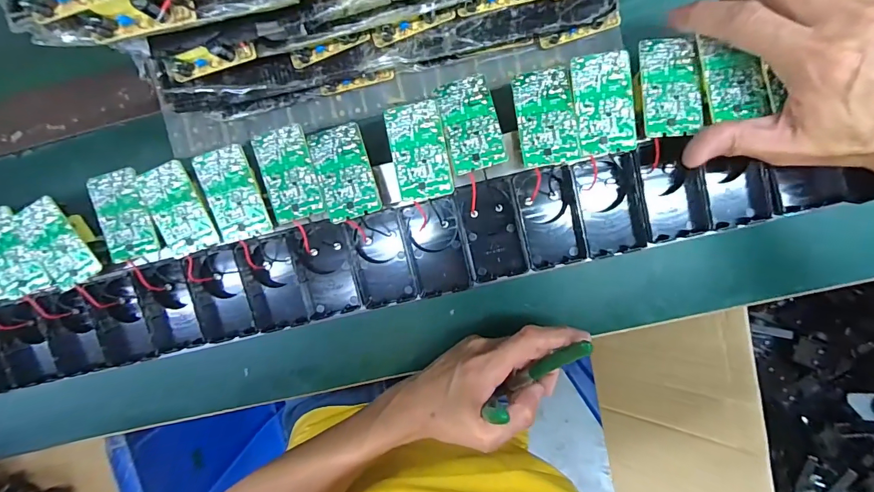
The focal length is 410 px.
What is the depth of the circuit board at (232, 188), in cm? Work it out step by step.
Edge pixels: (215, 149), (251, 237)
Actual span ≈ 6.7 cm
Span in the image = sqrt((251 - 215)^2 + (237 - 149)^2) = 95 px
Depth = focal length * actual span / span in the image = 410 * 6.7 / 95 = 28.9 cm
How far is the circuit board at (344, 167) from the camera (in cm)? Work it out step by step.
Edge pixels: (330, 128), (357, 217)
Actual span ≈ 6.4 cm
Span in the image = sqrt((357 - 330)^2 + (217 - 128)^2) = 93 px
Depth = focal length * actual span / span in the image = 410 * 6.4 / 93 = 28.2 cm
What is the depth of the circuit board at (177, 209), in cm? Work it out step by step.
Edge pixels: (157, 166), (196, 251)
Actual span ≈ 6.7 cm
Span in the image = sqrt((196 - 157)^2 + (251 - 166)^2) = 94 px
Depth = focal length * actual span / span in the image = 410 * 6.7 / 94 = 29.2 cm
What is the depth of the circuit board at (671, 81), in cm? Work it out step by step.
Edge pixels: (667, 37), (675, 136)
Actual span ≈ 6.4 cm
Span in the image = sqrt((675 - 667)^2 + (136 - 37)^2) = 99 px
Depth = focal length * actual span / span in the image = 410 * 6.4 / 99 = 26.5 cm
